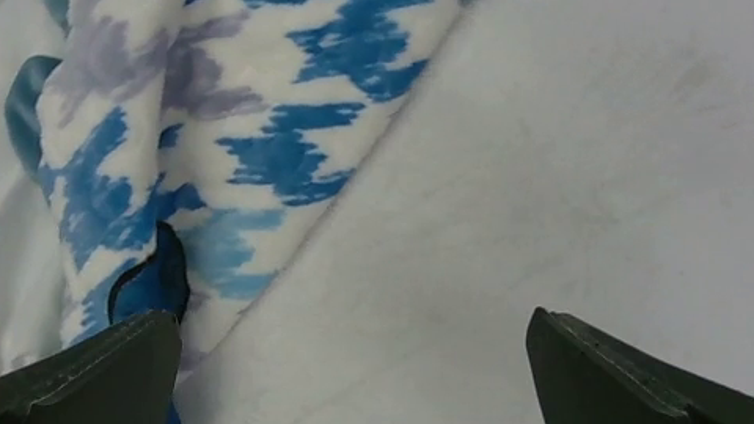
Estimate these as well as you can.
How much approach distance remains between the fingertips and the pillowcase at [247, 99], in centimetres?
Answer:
approx. 19.4 cm
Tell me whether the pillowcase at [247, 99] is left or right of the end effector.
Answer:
left
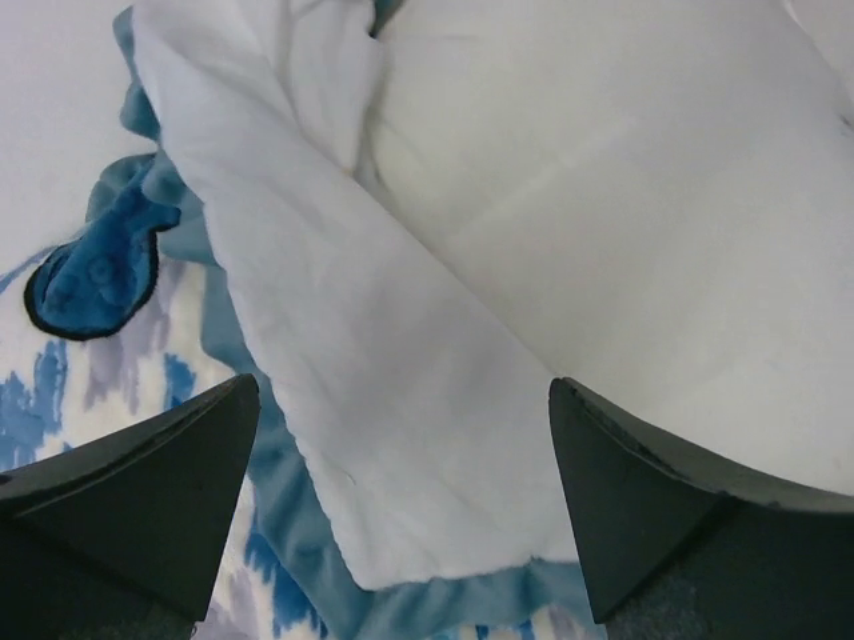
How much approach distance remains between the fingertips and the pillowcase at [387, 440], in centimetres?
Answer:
approx. 3.6 cm
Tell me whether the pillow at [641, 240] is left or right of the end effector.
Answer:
right
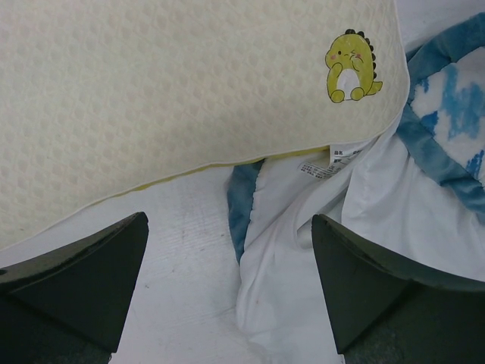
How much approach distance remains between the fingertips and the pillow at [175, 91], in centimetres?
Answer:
approx. 14.4 cm
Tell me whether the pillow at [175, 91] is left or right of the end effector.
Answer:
left
